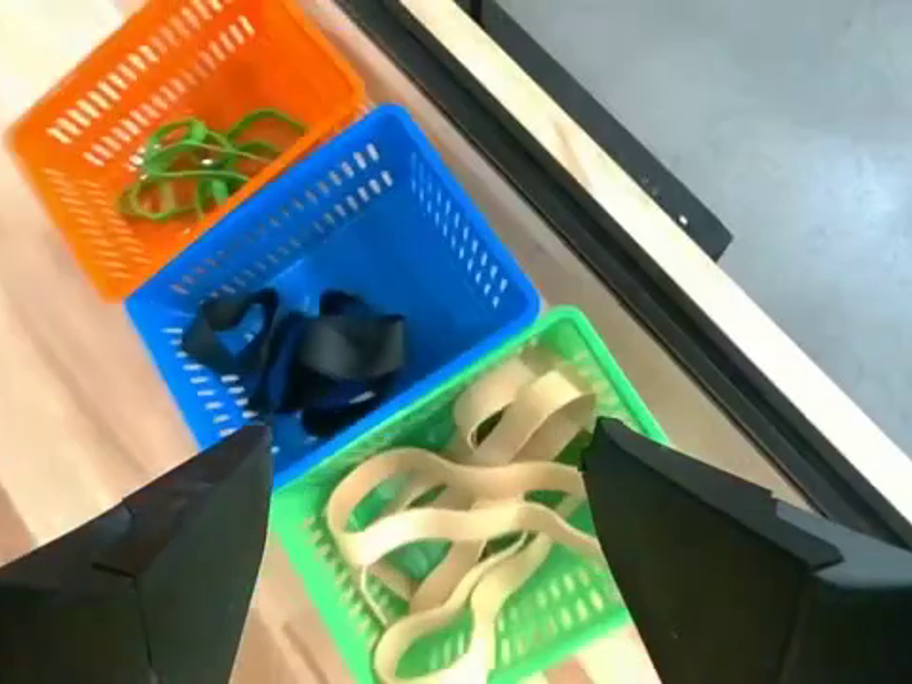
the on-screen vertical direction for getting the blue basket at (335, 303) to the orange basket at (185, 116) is up
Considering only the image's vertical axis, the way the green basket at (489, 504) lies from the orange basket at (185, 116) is down.
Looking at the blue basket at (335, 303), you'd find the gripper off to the right in this shot.
